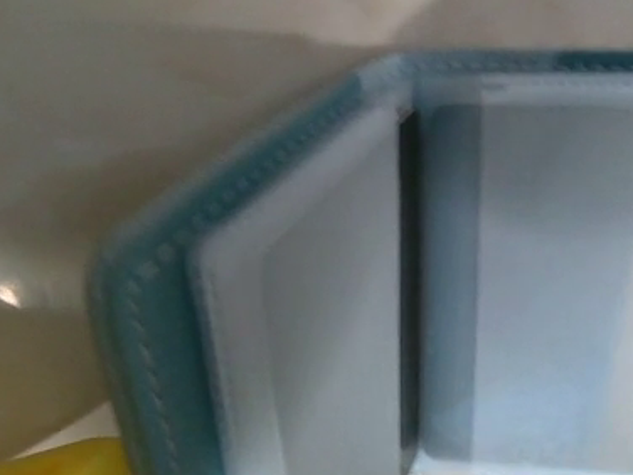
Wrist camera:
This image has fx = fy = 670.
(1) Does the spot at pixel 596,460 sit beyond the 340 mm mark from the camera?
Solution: no
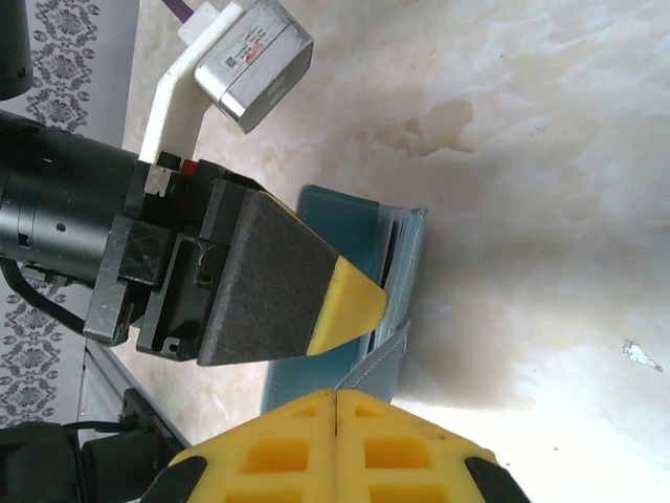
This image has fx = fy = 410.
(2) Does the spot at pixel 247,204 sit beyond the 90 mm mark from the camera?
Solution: yes
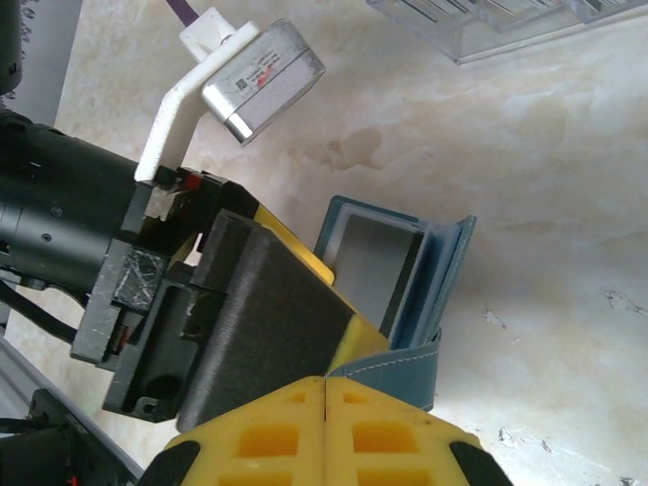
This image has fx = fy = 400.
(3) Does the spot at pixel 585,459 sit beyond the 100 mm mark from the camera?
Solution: yes
